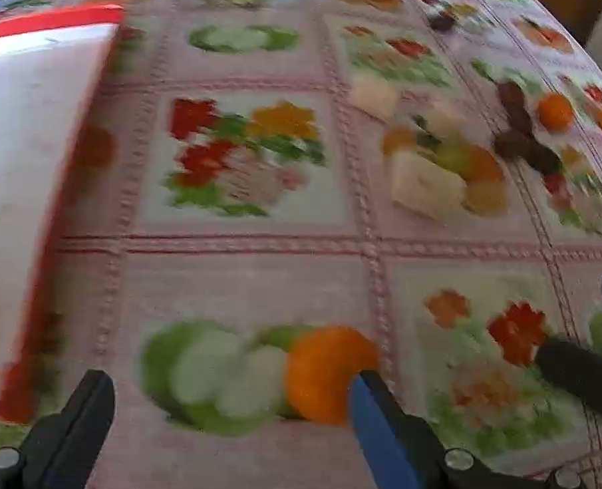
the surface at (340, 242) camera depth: 19.6 centimeters
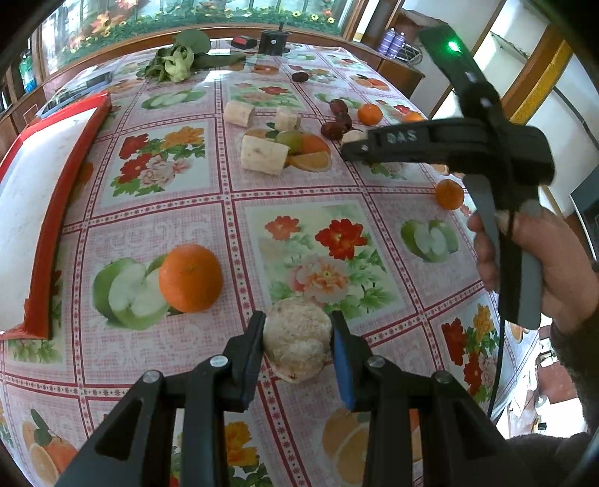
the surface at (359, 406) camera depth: 6.4 centimeters
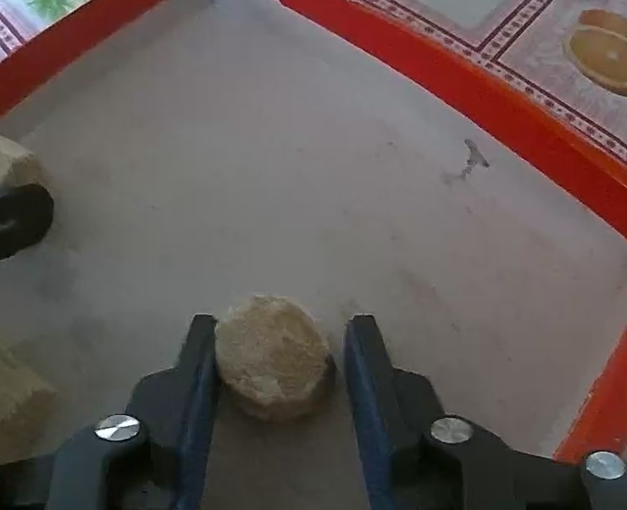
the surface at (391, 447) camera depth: 7.7 centimeters
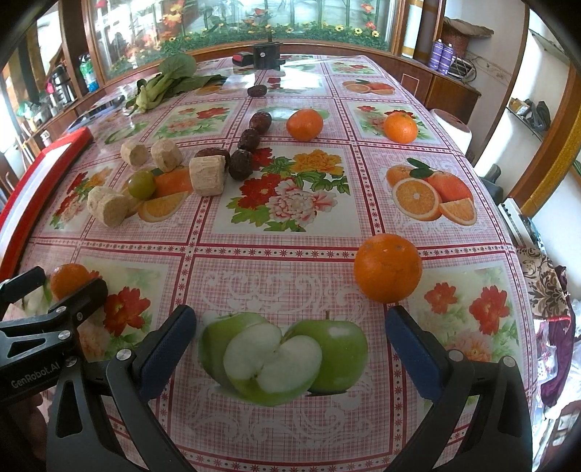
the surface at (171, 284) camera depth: 11.9 centimeters
